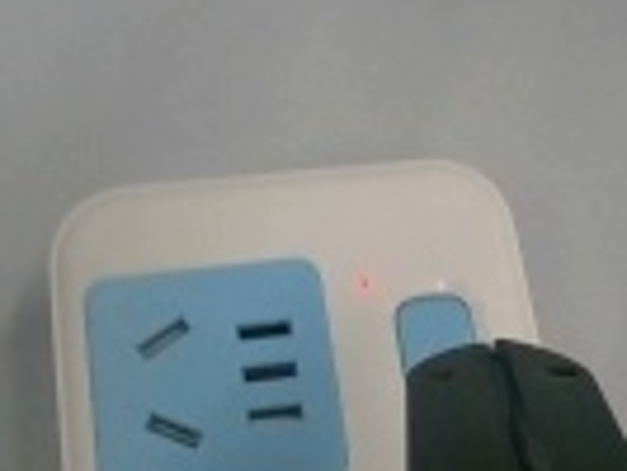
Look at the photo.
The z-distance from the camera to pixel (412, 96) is 19.6 cm.
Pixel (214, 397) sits 14.2 cm from the camera.
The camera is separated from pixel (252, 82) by 19.7 cm.
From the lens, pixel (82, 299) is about 14.8 cm away.
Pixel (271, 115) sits 19.4 cm from the camera.
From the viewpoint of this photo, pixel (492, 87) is 19.8 cm away.
